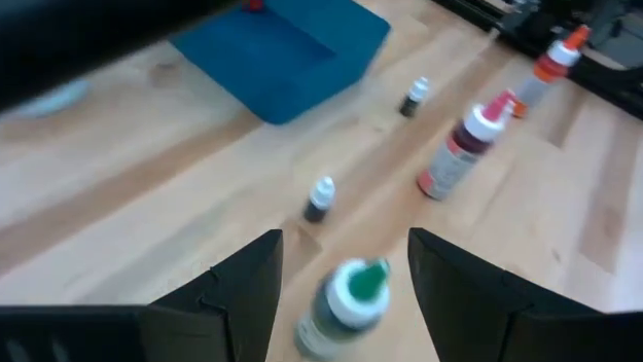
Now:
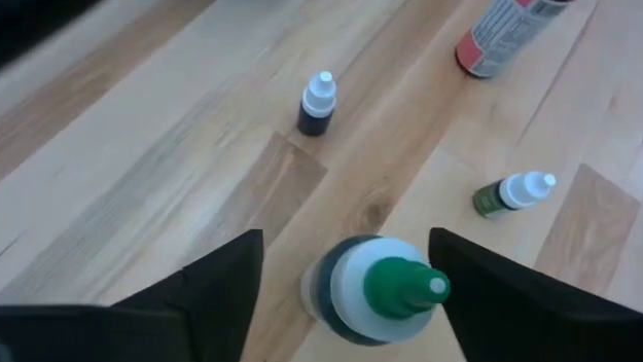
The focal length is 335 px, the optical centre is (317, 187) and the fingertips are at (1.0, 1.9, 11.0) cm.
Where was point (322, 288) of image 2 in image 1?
[320, 301]
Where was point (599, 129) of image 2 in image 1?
[521, 242]
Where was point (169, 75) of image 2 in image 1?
[217, 172]
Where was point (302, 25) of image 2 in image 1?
[314, 150]
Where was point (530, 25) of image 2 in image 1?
[460, 166]
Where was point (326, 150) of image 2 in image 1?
[323, 234]
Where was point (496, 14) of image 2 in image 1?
[440, 158]
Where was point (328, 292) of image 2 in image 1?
[325, 300]
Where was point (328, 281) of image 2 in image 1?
[324, 294]
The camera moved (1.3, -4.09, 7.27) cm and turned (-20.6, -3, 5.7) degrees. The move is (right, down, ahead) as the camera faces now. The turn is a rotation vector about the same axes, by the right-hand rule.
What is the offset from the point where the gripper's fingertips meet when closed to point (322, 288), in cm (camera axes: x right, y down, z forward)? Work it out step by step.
Same point in image 1: (320, 301)
Lens distortion: small
Without the rotation = (320, 301) rotated by (20.6, 3, -5.7) degrees = (342, 175)
Disparity in y = 175 - 288 = -113 px
Pixels from centre = 175 - 187 = -12 px
Depth = (focal length × move down - pixels from centre × move ahead) / disparity = (335 × (-4.09) - (-12) × 7.27) / (-113) = (-1370.15 - (-87.24)) / (-113) = -1282.91 / (-113) = 11.4 cm
Right of the camera = (x - centre x) × depth / focal length = (322 - 317) × 11.4 / 335 = 0.2 cm
Down from the camera = (y - centre y) × depth / focal length = (288 - 187) × 11.4 / 335 = 3.4 cm
Offset = (right, down, depth) - fingertips = (0.2, 3.4, 11.4) - (1.0, 1.9, 11.0) = (-0.8, 1.5, 0.4) cm
Would the fingertips close on that exact spot? maybe
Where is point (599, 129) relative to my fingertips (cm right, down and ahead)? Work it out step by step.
Same point in image 1: (521, 242)
Lens distortion: small
Without the rotation = (521, 242) rotated by (20.6, 3, -5.7) degrees = (548, 97)
Disparity in x = 548 - 599 = -51 px
Pixels from centre = 548 - 317 = 231 px
Depth = (focal length × move right - pixels from centre × move ahead) / disparity = (335 × 1.3 - 231 × 7.27) / (-51) = (435.5 - 1679.37) / (-51) = -1243.87 / (-51) = 24.4 cm
Right of the camera ≈ 20.8 cm
Down from the camera ≈ -4.3 cm
Offset = (right, down, depth) - fingertips = (20.8, -4.3, 24.4) - (1.0, 1.9, 11.0) = (19.8, -6.2, 13.4) cm
Would the fingertips close on that exact spot? no
